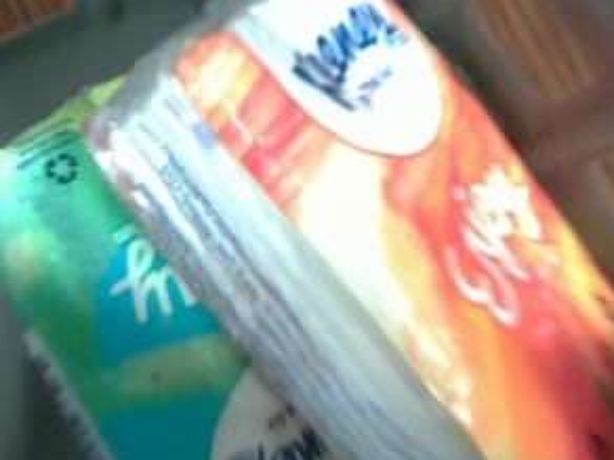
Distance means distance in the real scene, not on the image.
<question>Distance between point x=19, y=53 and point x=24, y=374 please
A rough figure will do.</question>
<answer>~2 in</answer>
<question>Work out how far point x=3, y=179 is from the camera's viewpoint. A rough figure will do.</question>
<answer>Its depth is about 4 in.</answer>
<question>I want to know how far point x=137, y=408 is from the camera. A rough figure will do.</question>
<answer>That's 4 in.</answer>
